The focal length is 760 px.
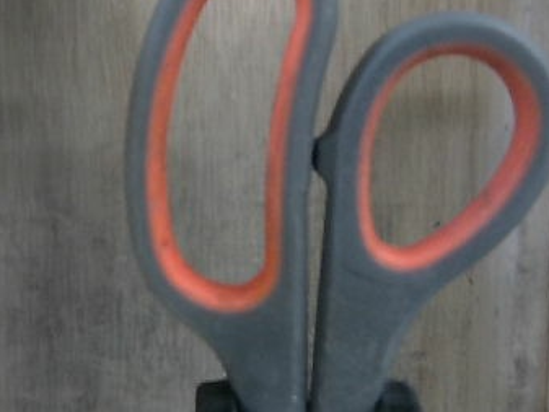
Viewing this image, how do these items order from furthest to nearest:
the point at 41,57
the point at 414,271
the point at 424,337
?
1. the point at 424,337
2. the point at 41,57
3. the point at 414,271

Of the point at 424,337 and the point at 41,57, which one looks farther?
the point at 424,337

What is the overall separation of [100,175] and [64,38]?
42mm

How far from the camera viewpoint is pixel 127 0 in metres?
0.214

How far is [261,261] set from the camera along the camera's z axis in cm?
23.3

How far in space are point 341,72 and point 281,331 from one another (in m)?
0.100

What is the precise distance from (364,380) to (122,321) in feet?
0.359

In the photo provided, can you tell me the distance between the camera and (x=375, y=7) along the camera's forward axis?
21.7 cm

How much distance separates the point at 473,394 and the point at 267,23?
0.422 feet

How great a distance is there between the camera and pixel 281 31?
8.56 inches

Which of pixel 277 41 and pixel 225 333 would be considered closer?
pixel 225 333

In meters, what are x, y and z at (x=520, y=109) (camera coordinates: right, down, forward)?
(0.047, -0.018, 0.145)

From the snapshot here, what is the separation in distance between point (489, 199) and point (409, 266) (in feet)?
0.067

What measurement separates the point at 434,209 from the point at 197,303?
11.0 centimetres

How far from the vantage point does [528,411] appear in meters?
0.204

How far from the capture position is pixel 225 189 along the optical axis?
0.228m

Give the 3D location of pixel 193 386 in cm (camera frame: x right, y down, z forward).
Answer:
(-2.6, 5.7, 24.1)

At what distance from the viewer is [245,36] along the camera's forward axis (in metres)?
0.217

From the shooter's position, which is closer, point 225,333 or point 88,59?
point 225,333

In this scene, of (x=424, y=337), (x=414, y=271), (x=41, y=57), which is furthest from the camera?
(x=424, y=337)

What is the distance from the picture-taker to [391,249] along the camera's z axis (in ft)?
0.469

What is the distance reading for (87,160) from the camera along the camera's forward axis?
0.224 metres

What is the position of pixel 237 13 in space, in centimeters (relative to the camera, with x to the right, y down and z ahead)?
(-1.1, -5.6, 21.6)
